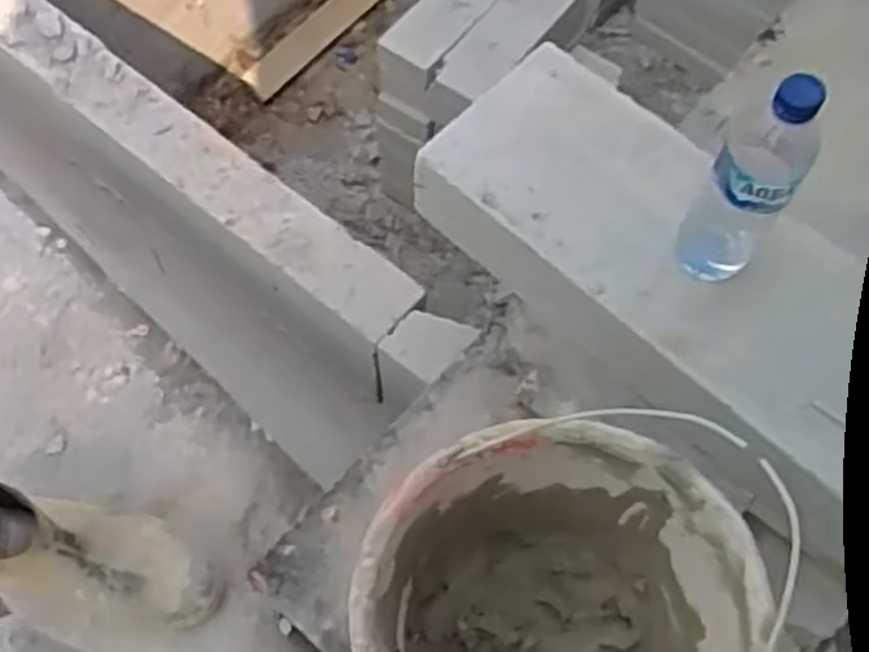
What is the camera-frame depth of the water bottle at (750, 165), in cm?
72.1
